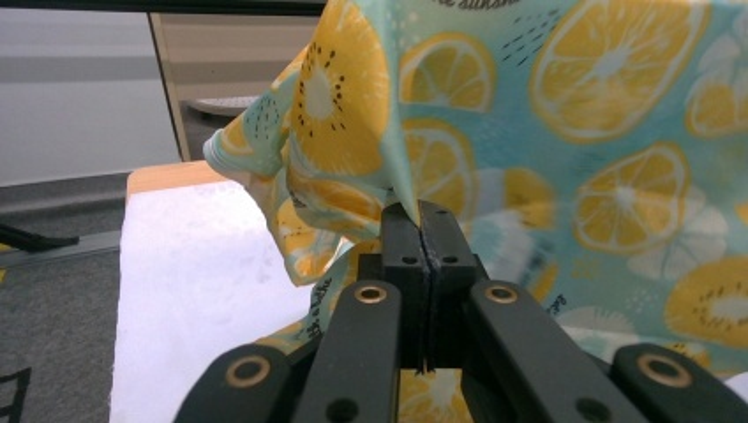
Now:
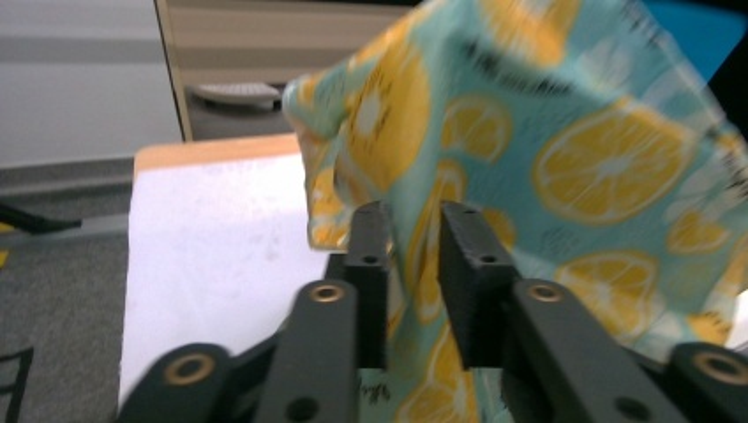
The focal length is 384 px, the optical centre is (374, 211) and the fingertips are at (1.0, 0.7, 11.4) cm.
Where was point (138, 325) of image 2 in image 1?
[129, 353]
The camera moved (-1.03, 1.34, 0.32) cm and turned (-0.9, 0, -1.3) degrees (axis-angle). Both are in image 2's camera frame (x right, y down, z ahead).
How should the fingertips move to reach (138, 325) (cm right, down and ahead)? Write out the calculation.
In image 1: (129, 353)
Lens distortion: small
With the camera's turn undone = (129, 353) rotated by (0.9, 0, 1.3) degrees = (127, 341)
Parallax in y = 341 − 325 = 16 px
Pixels from centre = 341 − 211 = 130 px
Depth = (focal length × move down − pixels from centre × move ahead) / parallax = (384 × 1.34 − 130 × 0.32) / 16 = (514.56 − 41.6) / 16 = 472.96 / 16 = 29.6 cm
Right of the camera ≈ -18.4 cm
Down from the camera ≈ 8.9 cm
Offset = (right, down, depth) − fingertips = (-18.4, 8.9, 29.6) − (1.0, 0.7, 11.4) = (-19.4, 8.2, 18.2) cm
Between the fingers? no
